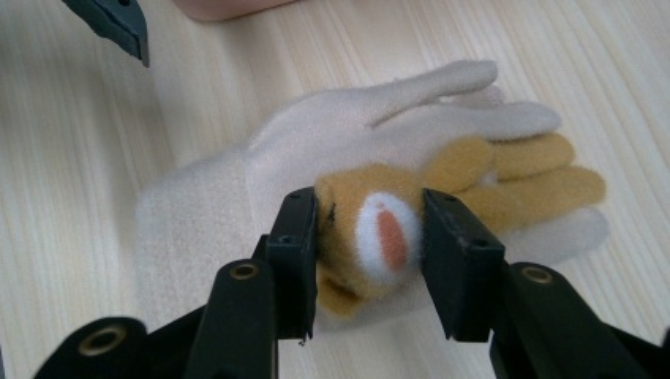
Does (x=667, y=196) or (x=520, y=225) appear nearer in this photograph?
(x=520, y=225)

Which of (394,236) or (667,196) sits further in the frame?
(667,196)

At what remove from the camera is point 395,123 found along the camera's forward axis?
0.356 feet

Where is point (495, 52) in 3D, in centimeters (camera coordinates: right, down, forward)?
(9.6, -8.2, 20.3)

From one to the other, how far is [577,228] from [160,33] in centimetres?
23.2

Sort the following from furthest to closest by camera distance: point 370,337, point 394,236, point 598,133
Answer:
point 598,133 > point 370,337 > point 394,236

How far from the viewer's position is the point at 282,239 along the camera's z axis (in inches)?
2.74

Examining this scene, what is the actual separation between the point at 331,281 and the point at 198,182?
62mm

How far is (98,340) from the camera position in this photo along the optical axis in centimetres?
5.2

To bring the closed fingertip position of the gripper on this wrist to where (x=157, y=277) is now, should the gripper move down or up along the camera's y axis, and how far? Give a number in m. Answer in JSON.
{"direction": "down", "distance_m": 0.020}

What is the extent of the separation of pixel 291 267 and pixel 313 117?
0.062m

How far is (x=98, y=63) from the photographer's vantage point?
0.655 ft

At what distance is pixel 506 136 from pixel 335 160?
0.057m

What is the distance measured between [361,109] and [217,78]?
122 millimetres

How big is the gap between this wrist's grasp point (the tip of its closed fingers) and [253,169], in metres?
0.039

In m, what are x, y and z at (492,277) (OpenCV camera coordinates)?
(0.031, 0.017, 0.067)

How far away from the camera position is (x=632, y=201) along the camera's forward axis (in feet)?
0.608

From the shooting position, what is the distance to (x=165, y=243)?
0.373 feet

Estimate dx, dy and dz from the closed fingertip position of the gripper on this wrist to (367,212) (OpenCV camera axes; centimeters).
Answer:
(-0.1, -0.3, -3.3)

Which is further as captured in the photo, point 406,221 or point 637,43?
point 637,43

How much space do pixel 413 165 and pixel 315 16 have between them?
149mm

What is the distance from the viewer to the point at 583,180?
0.372 feet

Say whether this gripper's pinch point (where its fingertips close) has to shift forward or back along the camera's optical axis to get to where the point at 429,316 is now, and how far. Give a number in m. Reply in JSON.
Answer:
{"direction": "forward", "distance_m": 0.061}

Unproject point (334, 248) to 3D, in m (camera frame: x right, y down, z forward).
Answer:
(0.000, 0.014, 0.082)

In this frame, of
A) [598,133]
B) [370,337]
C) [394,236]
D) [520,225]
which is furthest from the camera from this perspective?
[598,133]

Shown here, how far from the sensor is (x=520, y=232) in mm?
109

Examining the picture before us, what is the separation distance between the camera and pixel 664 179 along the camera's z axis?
0.616 feet
